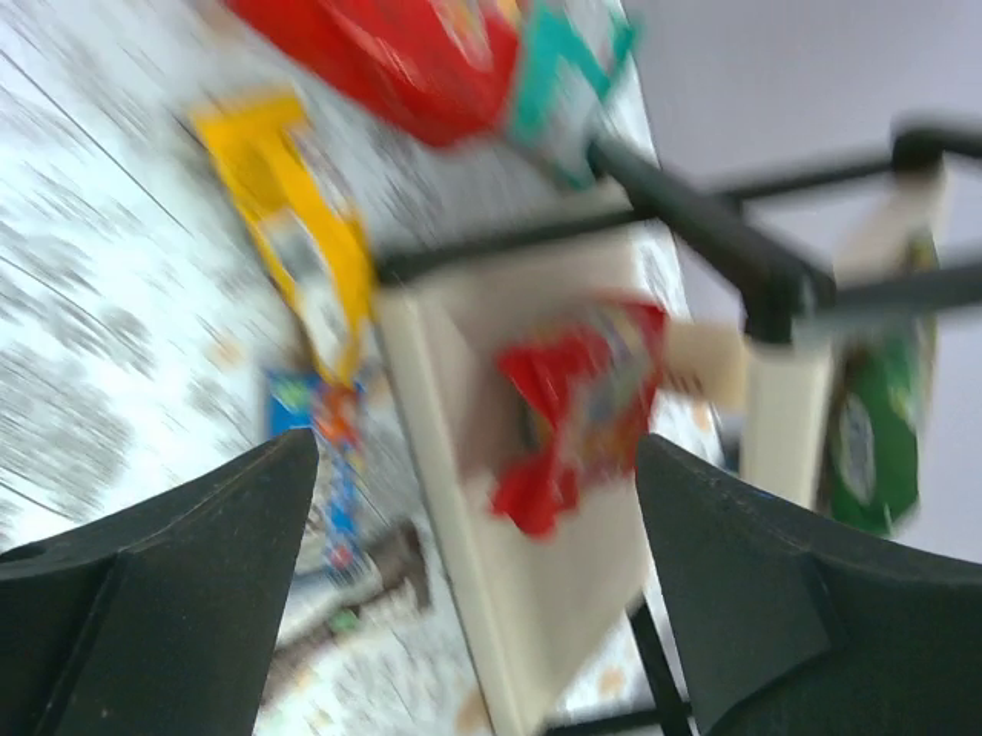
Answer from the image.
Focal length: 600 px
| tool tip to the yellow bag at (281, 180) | 17.6 cm |
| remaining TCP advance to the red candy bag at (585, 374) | 14.2 cm |
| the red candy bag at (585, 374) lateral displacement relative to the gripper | right by 6.2 cm |
